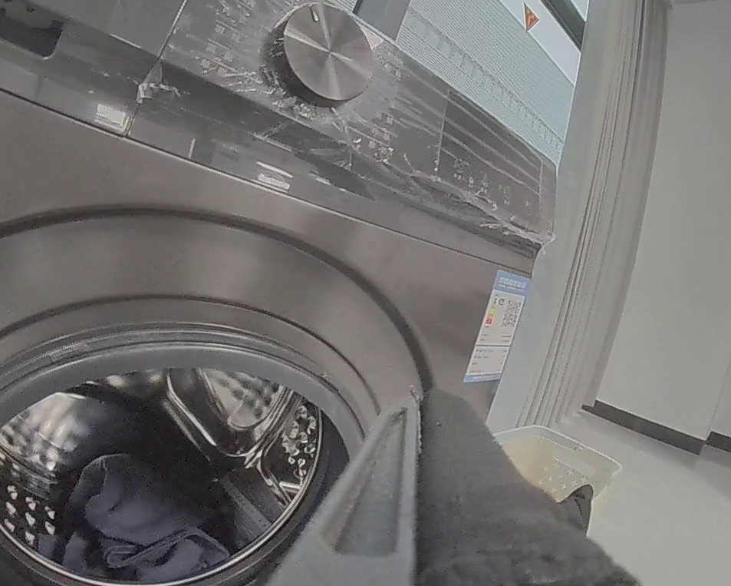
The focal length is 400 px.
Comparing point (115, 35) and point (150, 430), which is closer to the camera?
point (115, 35)

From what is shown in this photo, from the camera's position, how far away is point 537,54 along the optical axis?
4.772 feet

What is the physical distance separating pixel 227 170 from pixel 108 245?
0.073 m

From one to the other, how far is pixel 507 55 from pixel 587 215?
76.3 cm

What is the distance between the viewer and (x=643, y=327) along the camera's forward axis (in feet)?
6.708

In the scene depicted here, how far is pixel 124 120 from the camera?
0.164 m

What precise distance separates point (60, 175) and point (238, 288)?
115 millimetres

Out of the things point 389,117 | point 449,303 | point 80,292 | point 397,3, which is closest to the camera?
point 80,292

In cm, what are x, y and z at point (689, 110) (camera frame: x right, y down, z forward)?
(201.7, -103.5, 179.7)

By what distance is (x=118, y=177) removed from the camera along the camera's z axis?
174mm

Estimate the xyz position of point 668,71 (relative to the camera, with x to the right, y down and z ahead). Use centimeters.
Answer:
(199.4, -136.2, 186.8)

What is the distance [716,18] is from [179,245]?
3.243 m

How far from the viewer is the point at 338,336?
29.0cm

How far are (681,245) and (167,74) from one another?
258.4cm

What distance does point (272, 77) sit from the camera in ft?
0.618

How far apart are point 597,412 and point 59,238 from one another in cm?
267.2

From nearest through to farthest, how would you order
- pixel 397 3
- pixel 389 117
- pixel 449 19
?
pixel 389 117 → pixel 397 3 → pixel 449 19

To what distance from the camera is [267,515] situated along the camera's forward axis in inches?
19.83

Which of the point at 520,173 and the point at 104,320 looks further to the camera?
the point at 520,173

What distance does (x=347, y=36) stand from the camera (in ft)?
0.650

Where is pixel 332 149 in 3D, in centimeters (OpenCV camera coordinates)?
(-2.1, -8.3, 22.4)

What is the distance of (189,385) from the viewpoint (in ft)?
1.754

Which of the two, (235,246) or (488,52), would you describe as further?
(488,52)
